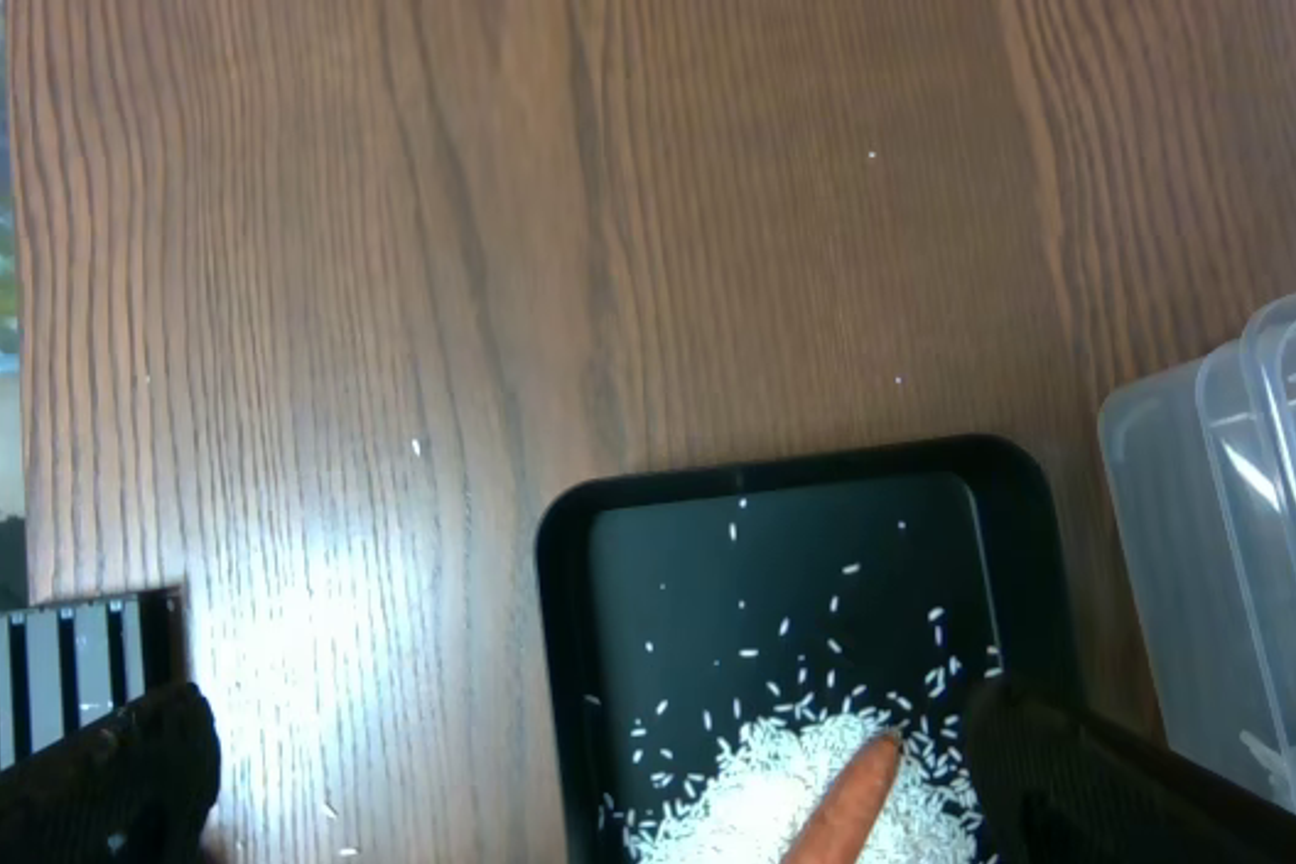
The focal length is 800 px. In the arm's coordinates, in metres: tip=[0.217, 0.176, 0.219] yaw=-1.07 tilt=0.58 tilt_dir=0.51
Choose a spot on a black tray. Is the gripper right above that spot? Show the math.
Black tray: at (926, 511)
Going straight down, the gripper lands at: (585, 598)
Gap right in the image: about 0.137 m
Gap up in the image: about 0.037 m
Image right, in the arm's axes = (cos(yaw), sin(yaw)) = (cos(-1.07), sin(-1.07)) = (0.480, -0.877)
Image up, in the arm's axes = (-sin(yaw), cos(yaw)) = (0.877, 0.480)
Move = gap right * image right + gap up * image up = 0.137 * (0.480, -0.877) + 0.037 * (0.877, 0.480) = (0.098, -0.102) m
New position = tip + move = (0.217, 0.176) + (0.098, -0.102) = (0.315, 0.074) m
Length of the move = sqrt(0.098^2 + (-0.102)^2) = 0.141 m
Lined up (within 0.02 m)? 0.141 >= 0.02, so no
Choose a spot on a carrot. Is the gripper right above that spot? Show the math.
Carrot: at (828, 848)
Going straight down, the gripper lands at: (585, 598)
Gap right in the image: about 0.090 m
Gap up in the image: about -0.088 m
Image right, in the arm's axes = (cos(yaw), sin(yaw)) = (cos(-1.07), sin(-1.07)) = (0.480, -0.877)
Image up, in the arm's axes = (-sin(yaw), cos(yaw)) = (0.877, 0.480)
Move = gap right * image right + gap up * image up = 0.090 * (0.480, -0.877) + (-0.088) * (0.877, 0.480) = (-0.034, -0.121) m
New position = tip + move = (0.217, 0.176) + (-0.034, -0.121) = (0.183, 0.055) m
Length of the move = sqrt((-0.034)^2 + (-0.121)^2) = 0.126 m
Lined up (within 0.02 m)? 0.126 >= 0.02, so no
